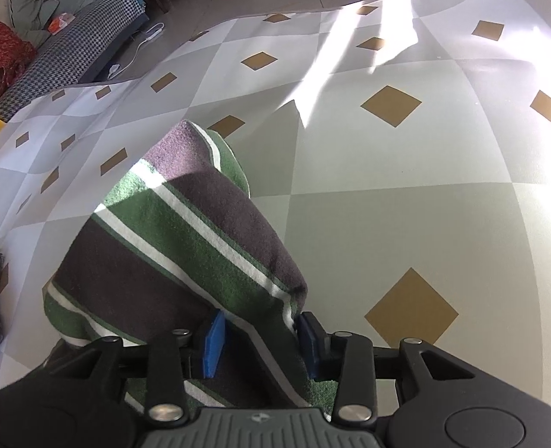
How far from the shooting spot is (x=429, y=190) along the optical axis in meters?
0.213

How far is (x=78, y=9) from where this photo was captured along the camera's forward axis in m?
1.374

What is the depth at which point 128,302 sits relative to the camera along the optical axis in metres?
0.121

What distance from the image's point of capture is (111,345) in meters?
0.079

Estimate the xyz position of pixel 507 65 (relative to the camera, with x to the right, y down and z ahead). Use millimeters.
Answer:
(266, -185, 262)

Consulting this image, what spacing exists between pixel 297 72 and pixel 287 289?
0.346m

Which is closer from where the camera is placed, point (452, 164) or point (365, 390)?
point (365, 390)

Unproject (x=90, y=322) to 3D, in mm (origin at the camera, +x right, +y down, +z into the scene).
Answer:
(-79, 41, 116)

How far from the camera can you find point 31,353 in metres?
0.255

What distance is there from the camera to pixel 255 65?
1.432 feet

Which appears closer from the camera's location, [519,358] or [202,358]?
[202,358]

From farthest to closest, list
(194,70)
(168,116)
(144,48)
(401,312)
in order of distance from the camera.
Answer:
(144,48) > (194,70) > (168,116) > (401,312)

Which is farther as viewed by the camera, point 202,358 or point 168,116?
point 168,116

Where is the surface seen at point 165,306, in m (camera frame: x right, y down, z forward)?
(-0.045, 0.034, 0.125)

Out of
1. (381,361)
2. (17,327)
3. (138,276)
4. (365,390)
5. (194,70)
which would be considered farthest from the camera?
(194,70)

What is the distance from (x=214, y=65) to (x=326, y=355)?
491mm

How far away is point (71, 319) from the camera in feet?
0.377

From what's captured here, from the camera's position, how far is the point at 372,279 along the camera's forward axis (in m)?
0.196

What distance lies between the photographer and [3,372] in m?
0.254

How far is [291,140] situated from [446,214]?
14.8cm

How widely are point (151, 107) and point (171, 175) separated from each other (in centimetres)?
39.2

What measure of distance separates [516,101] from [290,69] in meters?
0.292

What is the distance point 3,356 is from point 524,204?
557mm
